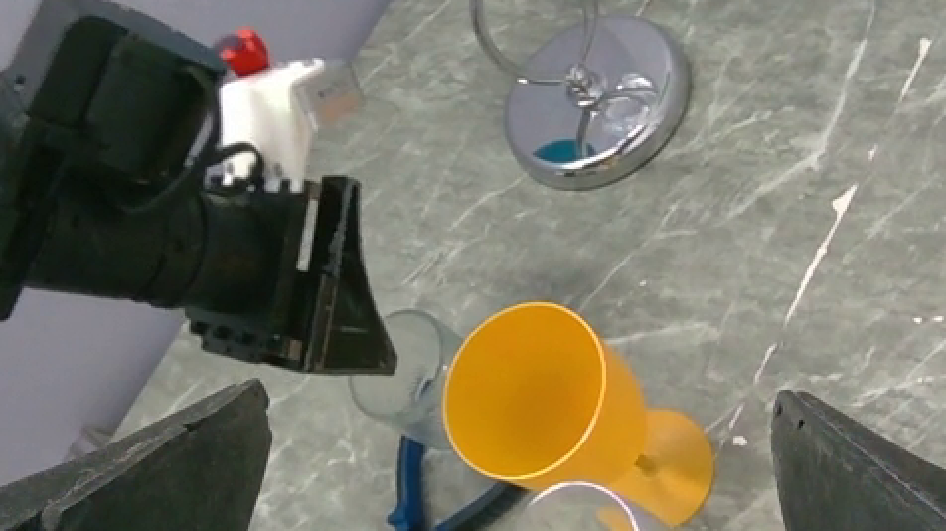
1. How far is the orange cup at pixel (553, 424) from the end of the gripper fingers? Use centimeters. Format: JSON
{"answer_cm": 30.7}
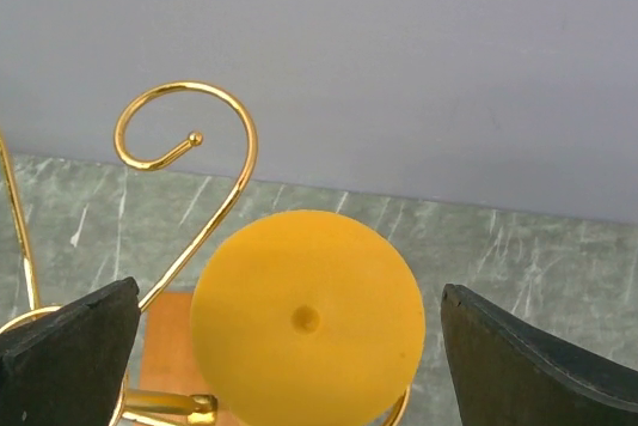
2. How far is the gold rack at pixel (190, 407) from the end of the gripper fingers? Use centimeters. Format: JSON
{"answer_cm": 13.1}
